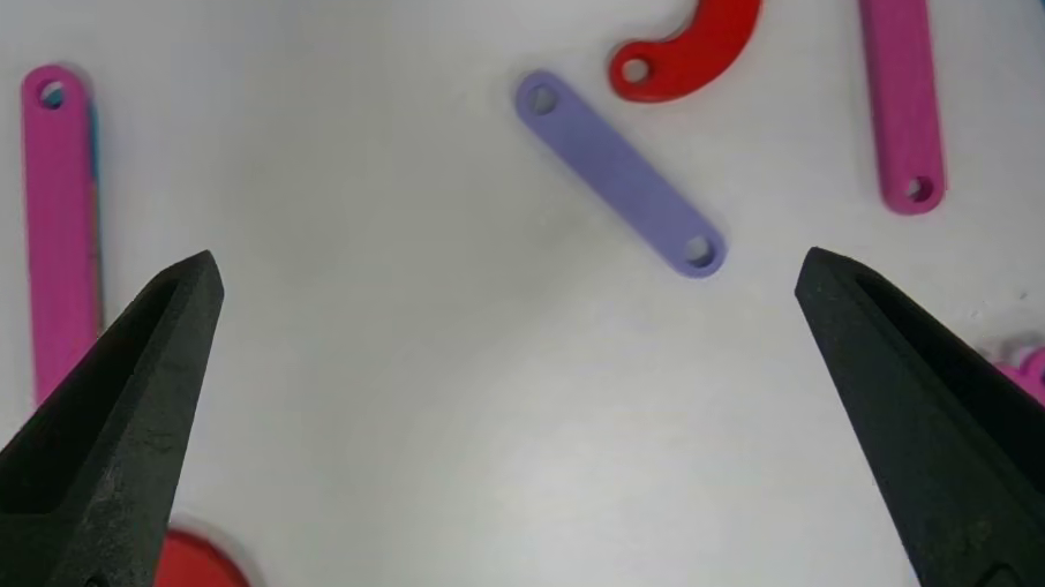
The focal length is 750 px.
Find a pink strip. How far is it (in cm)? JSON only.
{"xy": [904, 64], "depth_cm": 23.5}
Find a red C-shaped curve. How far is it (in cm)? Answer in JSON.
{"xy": [683, 60], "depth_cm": 23.9}
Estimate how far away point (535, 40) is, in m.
0.244
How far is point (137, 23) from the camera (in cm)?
24.6
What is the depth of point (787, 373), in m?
0.251
